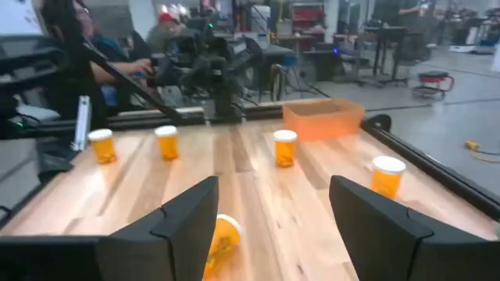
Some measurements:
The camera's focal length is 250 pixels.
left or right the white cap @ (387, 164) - right
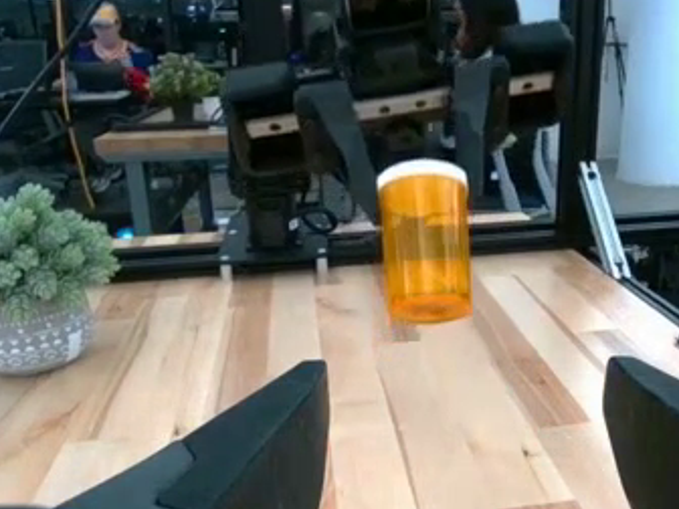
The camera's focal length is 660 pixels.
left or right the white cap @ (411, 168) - left
